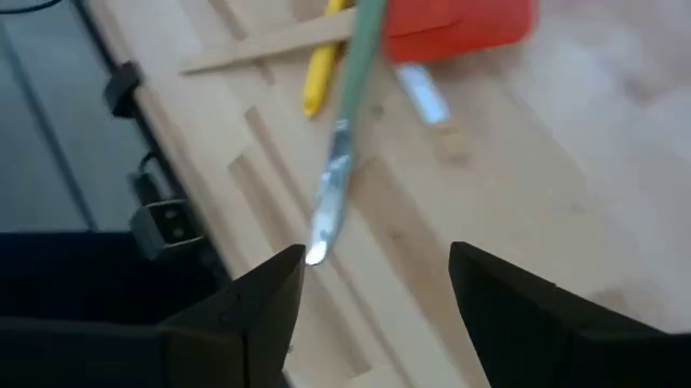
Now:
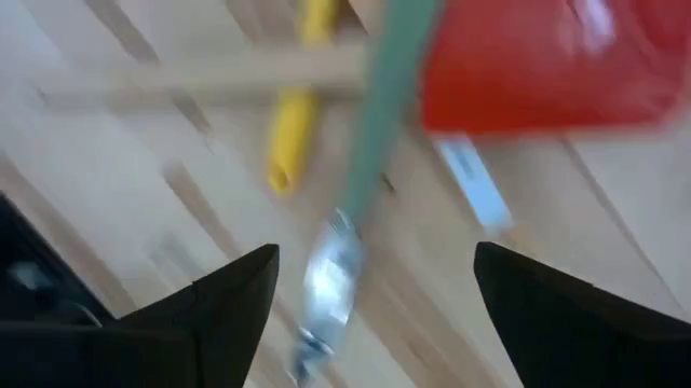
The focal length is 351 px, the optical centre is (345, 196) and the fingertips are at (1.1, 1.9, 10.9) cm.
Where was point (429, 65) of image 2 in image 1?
[386, 10]
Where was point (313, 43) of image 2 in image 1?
[330, 15]
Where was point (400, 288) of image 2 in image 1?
[383, 184]
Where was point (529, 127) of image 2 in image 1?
[457, 50]
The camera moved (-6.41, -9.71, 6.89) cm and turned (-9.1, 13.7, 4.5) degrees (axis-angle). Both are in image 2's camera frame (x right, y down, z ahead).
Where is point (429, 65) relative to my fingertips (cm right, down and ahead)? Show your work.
In image 1: (386, 10)
Lens distortion: small
With the camera's turn undone = (386, 10) rotated by (9.1, -13.7, -4.5) degrees = (283, -70)
Parallax in x = 283 - 429 = -146 px
Pixels from centre = 283 - 345 = -62 px
Depth = (focal length * move right - pixels from centre * move ahead) / parallax = (351 * (-6.41) - (-62) * 6.89) / (-146) = (-2249.91 - (-427.18)) / (-146) = -1822.73 / (-146) = 12.5 cm
Right of the camera = (x - centre x) * depth / focal length = (429 - 345) * 12.5 / 351 = 3.0 cm
Down from the camera = (y - centre y) * depth / focal length = (65 - 196) * 12.5 / 351 = -4.7 cm
Offset = (right, down, depth) - fingertips = (3.0, -4.7, 12.5) - (1.1, 1.9, 10.9) = (1.9, -6.6, 1.6) cm
Would the fingertips close on that exact spot? no
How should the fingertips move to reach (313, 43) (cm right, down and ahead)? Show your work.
In image 1: (330, 15)
Lens distortion: small
With the camera's turn undone = (330, 15) rotated by (9.1, -13.7, -4.5) degrees = (218, -68)
Parallax in y = -68 - 43 = -111 px
Pixels from centre = -68 - 196 = -264 px
Depth = (focal length * move down - pixels from centre * move ahead) / parallax = (351 * (-9.71) - (-264) * 6.89) / (-111) = (-3408.21 - (-1818.96)) / (-111) = -1589.25 / (-111) = 14.3 cm
Right of the camera = (x - centre x) * depth / focal length = (313 - 345) * 14.3 / 351 = -1.3 cm
Down from the camera = (y - centre y) * depth / focal length = (43 - 196) * 14.3 / 351 = -6.2 cm
Offset = (right, down, depth) - fingertips = (-1.3, -6.2, 14.3) - (1.1, 1.9, 10.9) = (-2.4, -8.1, 3.4) cm
Would the fingertips close on that exact spot? no
